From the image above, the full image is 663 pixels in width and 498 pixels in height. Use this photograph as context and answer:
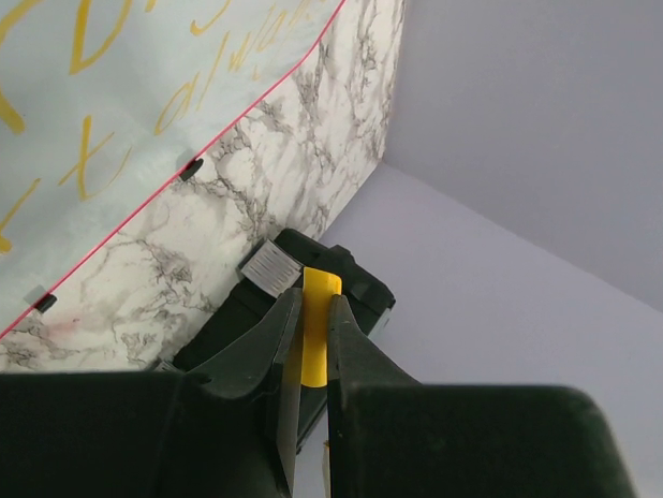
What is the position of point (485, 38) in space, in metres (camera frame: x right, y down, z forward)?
(0.224, -0.306, 0.608)

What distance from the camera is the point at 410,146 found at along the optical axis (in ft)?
2.934

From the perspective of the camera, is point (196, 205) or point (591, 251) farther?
point (591, 251)

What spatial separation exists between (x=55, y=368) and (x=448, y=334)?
65.6 centimetres

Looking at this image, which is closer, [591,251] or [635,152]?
[635,152]

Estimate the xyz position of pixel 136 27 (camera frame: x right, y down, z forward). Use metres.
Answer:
(-0.060, -0.068, 0.128)

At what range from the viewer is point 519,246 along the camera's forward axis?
89.4 centimetres

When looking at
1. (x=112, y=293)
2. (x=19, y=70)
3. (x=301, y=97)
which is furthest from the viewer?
(x=301, y=97)

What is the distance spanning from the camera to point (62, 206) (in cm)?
18.8

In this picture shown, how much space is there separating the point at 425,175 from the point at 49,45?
888mm

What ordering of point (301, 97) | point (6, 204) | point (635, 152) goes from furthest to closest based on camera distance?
point (635, 152), point (301, 97), point (6, 204)

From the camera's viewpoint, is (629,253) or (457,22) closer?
(457,22)

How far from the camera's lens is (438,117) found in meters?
0.785

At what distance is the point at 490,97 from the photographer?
2.235ft

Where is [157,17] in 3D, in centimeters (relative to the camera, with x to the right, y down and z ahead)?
(-5.6, -7.4, 13.4)

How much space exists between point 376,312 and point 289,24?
1.442 ft

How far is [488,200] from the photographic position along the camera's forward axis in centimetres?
87.8

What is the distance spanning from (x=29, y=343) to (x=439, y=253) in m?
0.733

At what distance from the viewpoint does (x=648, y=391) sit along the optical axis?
0.763 m

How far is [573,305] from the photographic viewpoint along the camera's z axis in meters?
0.836

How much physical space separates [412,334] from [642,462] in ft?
1.437

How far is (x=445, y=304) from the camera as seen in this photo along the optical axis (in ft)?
2.782

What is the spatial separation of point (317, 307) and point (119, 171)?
146mm
